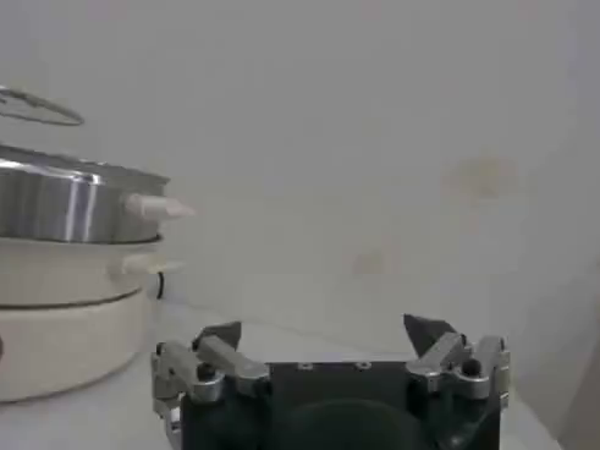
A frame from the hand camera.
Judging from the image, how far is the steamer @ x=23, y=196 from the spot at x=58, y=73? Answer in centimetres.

57.1cm.

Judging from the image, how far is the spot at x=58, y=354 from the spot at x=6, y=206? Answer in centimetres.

13.9cm.

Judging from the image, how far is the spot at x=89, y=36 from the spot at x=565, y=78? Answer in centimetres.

83.0cm.

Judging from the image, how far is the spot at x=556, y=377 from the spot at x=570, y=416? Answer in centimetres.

6.6cm.

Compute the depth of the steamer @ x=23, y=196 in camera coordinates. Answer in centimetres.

32.5cm.

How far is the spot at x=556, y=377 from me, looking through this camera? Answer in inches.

24.6in.

